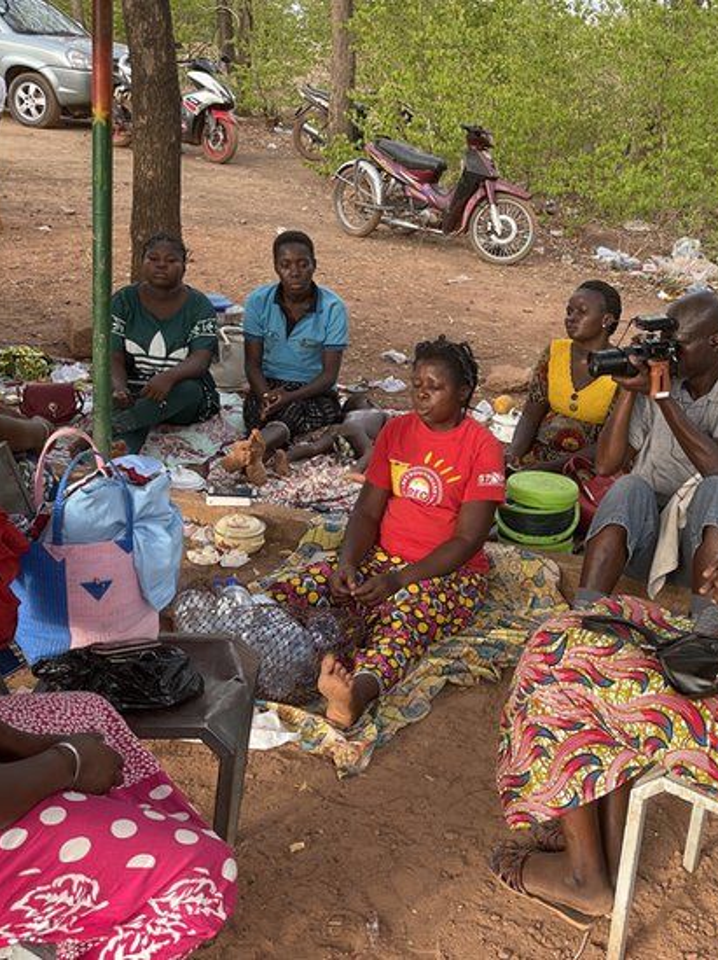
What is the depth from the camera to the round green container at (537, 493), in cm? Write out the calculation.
Edges: (505, 488), (579, 496)
Real size across the line of sight ≈ 29.9 cm
Apparent size = √((579 − 505)² + (496 − 488)²) = 74 px
Focal length ≈ 1140 px
Depth = focal length × real size ÷ apparent size = 1140 × 29.9 ÷ 74 = 460.6 cm
